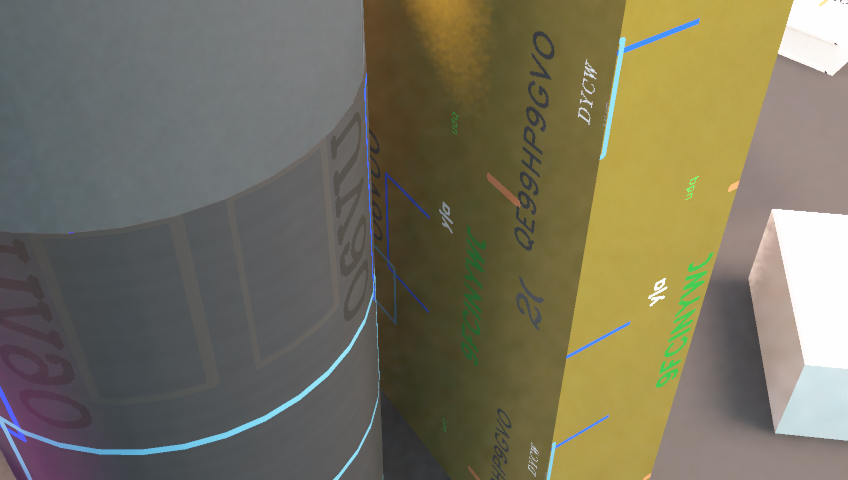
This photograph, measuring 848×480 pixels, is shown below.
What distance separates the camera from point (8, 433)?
15.8cm

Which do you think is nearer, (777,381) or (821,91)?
(777,381)

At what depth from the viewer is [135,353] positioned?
5.30 inches

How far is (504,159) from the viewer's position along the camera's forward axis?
17.5 cm

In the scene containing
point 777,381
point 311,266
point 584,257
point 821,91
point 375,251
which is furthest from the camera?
point 821,91

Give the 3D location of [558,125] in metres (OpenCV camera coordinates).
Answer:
(0.022, -0.019, 0.156)

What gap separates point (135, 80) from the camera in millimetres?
106

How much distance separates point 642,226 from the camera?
17.0 cm

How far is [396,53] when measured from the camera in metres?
0.195

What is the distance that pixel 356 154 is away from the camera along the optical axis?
0.476ft

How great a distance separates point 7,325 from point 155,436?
0.029 m

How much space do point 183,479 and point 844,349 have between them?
18.3 centimetres

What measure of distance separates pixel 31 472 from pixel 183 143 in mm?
81

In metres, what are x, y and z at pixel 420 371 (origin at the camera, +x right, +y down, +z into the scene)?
(-0.001, 0.035, 0.253)

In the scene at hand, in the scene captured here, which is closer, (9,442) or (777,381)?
(9,442)

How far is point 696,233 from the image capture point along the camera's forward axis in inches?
7.21

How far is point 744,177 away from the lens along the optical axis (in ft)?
1.186

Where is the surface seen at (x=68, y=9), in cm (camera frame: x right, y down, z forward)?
(-3.6, -2.4, 9.8)

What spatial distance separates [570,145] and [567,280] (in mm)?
28

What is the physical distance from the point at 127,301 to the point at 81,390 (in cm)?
2.1

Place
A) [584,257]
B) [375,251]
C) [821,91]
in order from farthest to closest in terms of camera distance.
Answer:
1. [821,91]
2. [375,251]
3. [584,257]

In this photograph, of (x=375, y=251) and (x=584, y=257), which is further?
(x=375, y=251)
